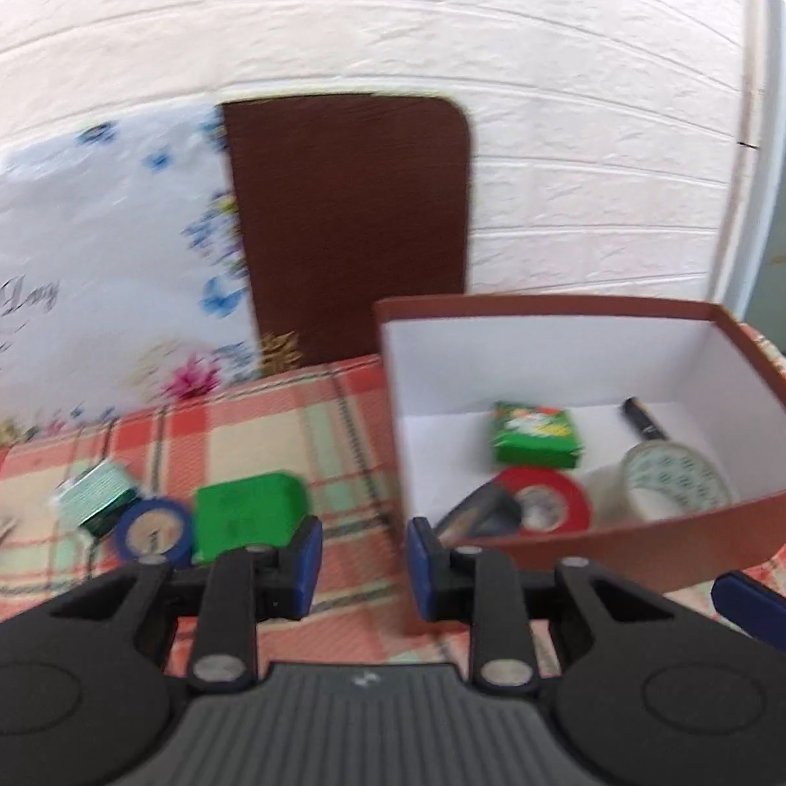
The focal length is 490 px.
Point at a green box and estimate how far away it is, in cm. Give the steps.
Pixel: (260, 509)
Edges: (194, 527), (308, 502)
Span in pixels = sqrt((308 - 194)**2 + (527 - 502)**2) = 117 px
Physical span ~ 7.3 cm
Distance from the camera = focal length * physical span / span in pixels = 490 * 7.3 / 117 = 30.6 cm
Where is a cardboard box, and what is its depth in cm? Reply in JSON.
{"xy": [456, 355], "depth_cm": 33.2}
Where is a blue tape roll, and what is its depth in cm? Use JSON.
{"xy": [154, 530], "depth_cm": 27.9}
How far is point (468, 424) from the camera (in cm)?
36.3
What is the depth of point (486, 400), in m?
0.36
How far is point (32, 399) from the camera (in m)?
0.36
